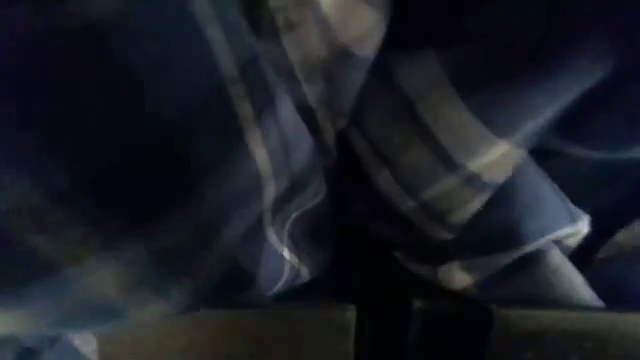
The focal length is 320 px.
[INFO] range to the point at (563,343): 0.035 m.
